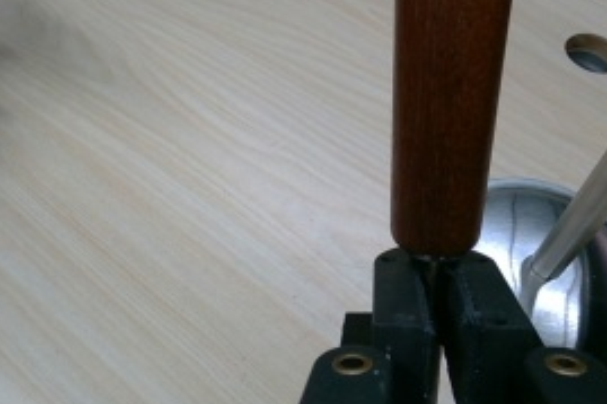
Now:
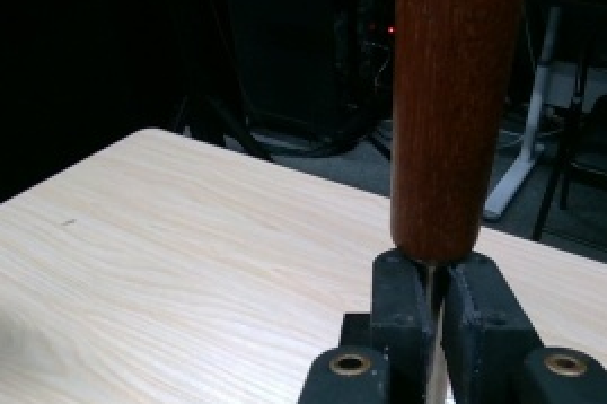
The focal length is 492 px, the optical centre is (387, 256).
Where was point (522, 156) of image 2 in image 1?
out of view
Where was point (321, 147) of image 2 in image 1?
out of view
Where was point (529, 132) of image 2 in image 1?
out of view
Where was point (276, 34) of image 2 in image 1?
out of view
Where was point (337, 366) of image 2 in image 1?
on the gripper
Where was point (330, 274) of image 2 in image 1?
hidden
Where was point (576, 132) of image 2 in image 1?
out of view
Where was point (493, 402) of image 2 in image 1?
on the gripper
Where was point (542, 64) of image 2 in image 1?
out of view
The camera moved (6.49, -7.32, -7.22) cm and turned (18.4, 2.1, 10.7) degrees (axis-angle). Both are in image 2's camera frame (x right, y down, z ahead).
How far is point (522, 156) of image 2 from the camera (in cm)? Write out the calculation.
Same point in image 1: out of view, so can't triangulate
Depth by eye ≈ 184.7 cm
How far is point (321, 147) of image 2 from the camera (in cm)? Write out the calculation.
Same point in image 1: out of view, so can't triangulate
Depth by eye ≈ 199.3 cm
